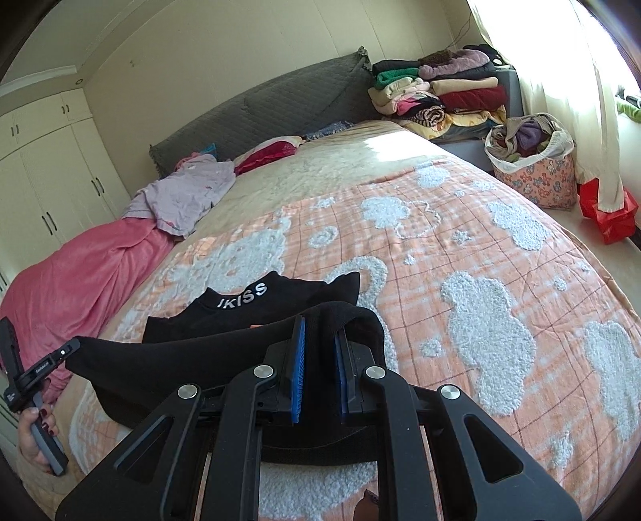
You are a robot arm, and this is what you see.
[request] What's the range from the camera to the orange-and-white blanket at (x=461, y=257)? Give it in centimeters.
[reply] The range from the camera to the orange-and-white blanket at (x=461, y=257) is 29.3 centimeters.
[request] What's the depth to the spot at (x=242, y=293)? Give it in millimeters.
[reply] The z-distance from the camera to the spot at (x=242, y=293) is 373 millimeters.
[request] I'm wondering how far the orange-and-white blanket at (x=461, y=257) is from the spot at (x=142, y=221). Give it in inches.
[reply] The 3D distance between the spot at (x=142, y=221) and the orange-and-white blanket at (x=461, y=257) comes to 40.7 inches.
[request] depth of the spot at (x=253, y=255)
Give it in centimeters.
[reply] The spot at (x=253, y=255) has a depth from the camera of 50.4 centimeters.
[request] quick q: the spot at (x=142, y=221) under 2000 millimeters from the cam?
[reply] Yes.
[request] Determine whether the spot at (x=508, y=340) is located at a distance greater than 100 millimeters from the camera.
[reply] Yes.
